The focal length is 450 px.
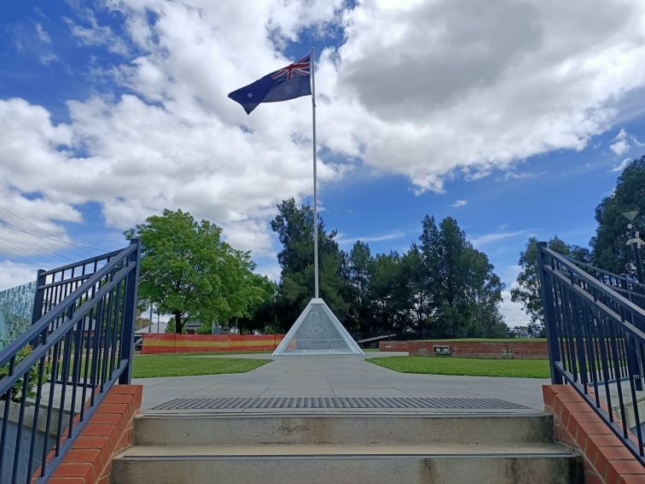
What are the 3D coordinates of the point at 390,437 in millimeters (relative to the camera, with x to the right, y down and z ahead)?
(464, 1337, 3053)

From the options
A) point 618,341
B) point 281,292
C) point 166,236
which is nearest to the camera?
point 618,341

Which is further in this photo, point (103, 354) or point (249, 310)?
point (249, 310)

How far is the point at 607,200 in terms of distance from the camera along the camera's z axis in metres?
37.2

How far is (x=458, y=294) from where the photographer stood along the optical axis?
4319 cm

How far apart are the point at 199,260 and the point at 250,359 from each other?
788 inches

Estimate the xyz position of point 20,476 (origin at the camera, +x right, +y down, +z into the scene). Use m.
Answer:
(-2.21, 1.71, 3.26)

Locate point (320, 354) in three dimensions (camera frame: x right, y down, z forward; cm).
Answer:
(-7, 389, 1542)

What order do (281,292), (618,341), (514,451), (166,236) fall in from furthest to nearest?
1. (281,292)
2. (166,236)
3. (618,341)
4. (514,451)

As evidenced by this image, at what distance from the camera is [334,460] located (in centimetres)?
270

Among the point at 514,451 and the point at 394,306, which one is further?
the point at 394,306

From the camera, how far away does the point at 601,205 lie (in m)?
37.6

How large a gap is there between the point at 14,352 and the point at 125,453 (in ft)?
3.95

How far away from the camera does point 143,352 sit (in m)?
25.0

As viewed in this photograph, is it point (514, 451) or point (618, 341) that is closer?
point (514, 451)

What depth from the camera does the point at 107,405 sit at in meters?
2.92

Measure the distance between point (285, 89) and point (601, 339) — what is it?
15.5 meters

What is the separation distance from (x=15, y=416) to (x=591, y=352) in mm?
4279

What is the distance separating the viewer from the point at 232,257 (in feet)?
112

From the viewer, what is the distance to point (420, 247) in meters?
46.7

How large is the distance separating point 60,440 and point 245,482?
3.47 ft

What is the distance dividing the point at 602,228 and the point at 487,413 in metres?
39.3

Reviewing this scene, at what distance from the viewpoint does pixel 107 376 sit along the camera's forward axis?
3.16 m
